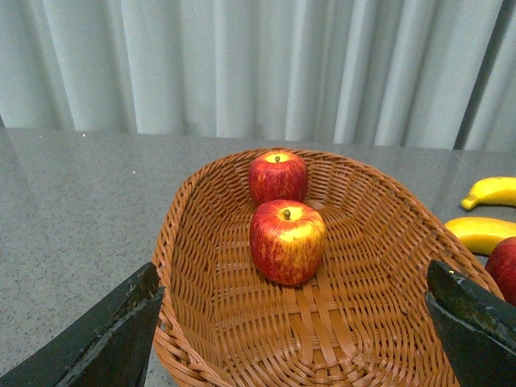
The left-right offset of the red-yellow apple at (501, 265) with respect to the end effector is 20 cm to the right.
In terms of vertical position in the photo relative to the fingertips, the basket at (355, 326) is further down.
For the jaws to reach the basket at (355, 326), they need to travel 7 cm to the right, 14 cm down and 9 cm forward.
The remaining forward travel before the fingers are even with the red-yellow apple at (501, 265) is 13 cm.
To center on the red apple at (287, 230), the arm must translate right.
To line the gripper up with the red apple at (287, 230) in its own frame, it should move 2 cm to the right and 9 cm down.
